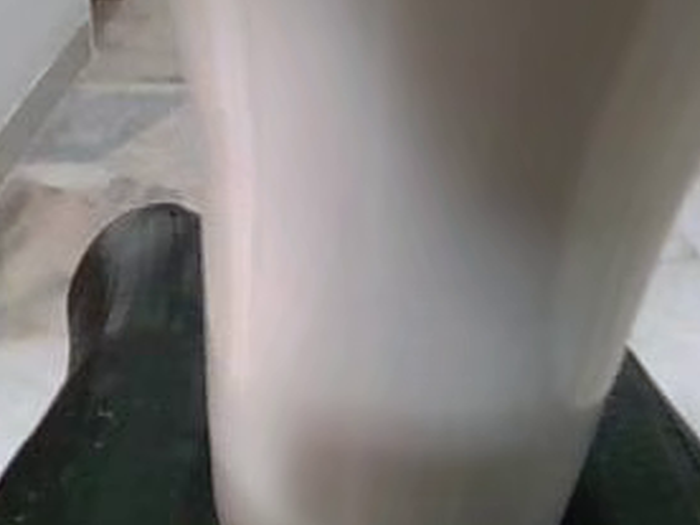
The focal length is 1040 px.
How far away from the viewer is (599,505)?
0.213 feet

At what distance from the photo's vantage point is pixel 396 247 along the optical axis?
0.199ft

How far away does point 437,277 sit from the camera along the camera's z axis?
0.06m

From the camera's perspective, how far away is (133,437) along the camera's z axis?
63mm

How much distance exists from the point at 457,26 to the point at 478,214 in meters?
0.01

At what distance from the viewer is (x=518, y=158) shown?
0.06 meters

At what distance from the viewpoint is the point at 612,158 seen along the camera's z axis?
6.1 cm

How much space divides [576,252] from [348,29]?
19mm

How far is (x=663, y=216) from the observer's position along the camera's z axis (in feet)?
0.22

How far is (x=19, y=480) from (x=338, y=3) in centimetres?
3.5

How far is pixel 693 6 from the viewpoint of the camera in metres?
0.06

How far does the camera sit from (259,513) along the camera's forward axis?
0.198 feet

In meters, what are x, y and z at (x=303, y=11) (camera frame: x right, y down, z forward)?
(-0.003, -0.014, 0.057)

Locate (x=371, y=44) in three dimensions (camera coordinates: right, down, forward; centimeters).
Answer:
(0.1, -1.2, 5.7)

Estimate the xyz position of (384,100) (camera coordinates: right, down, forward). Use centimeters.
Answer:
(0.2, -0.9, 5.8)
